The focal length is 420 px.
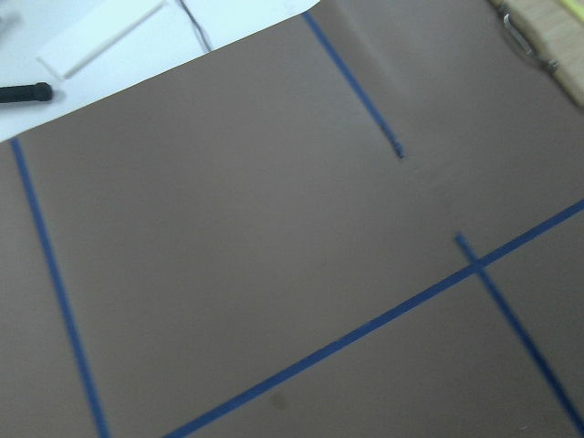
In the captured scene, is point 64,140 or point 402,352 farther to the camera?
point 64,140

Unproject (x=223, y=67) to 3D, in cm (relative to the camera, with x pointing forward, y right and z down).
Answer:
(54.6, -8.9, -19.8)

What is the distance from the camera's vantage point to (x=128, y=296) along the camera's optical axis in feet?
1.465

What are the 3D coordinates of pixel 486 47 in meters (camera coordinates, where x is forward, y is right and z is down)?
(0.559, 0.257, -0.229)

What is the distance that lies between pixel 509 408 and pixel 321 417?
183 millimetres

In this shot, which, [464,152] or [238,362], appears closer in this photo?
[238,362]

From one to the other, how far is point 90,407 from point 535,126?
1.920 ft

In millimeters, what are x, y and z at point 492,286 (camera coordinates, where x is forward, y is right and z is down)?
(451, 212, 69)

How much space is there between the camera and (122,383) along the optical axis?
417mm

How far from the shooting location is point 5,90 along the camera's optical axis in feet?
2.019

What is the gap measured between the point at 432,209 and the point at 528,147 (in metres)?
0.148

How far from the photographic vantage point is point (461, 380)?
16.48 inches

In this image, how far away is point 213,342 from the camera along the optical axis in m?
0.431

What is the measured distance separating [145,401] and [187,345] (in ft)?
0.211

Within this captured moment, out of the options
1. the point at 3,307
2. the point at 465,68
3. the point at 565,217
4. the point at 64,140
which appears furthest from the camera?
the point at 465,68

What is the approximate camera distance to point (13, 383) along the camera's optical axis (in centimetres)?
41.6

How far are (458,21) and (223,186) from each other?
1.285ft

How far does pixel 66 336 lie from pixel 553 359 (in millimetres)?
494

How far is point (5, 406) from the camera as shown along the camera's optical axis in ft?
1.339

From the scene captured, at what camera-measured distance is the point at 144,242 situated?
467mm

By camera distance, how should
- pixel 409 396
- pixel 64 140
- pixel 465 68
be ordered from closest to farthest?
pixel 409 396, pixel 64 140, pixel 465 68

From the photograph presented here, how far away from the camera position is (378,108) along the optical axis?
20.77 inches

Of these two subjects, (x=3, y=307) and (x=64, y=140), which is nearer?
(x=3, y=307)
